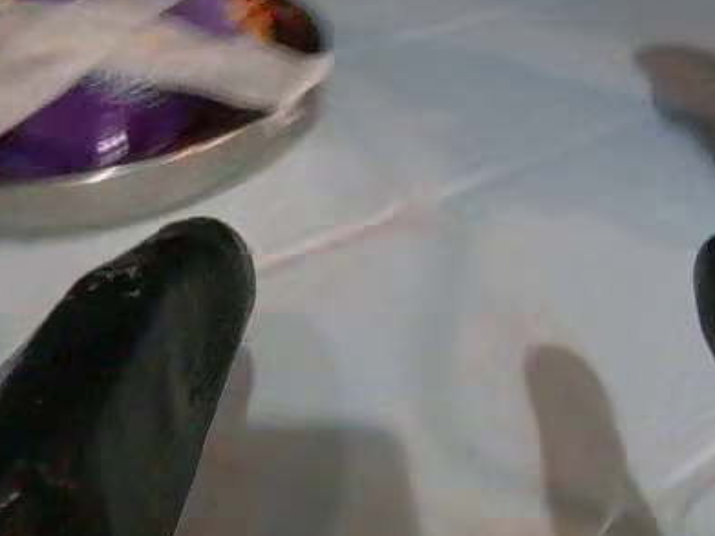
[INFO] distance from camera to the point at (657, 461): 142 mm
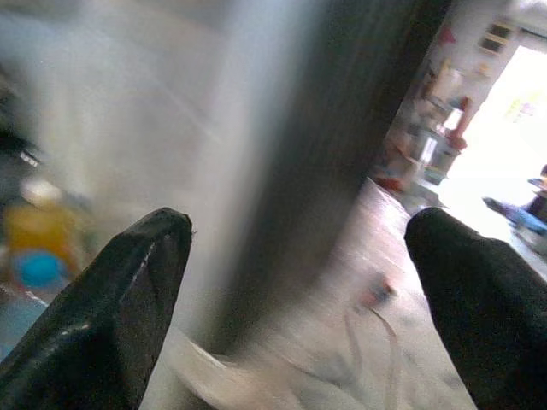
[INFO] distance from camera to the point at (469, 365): 73 mm
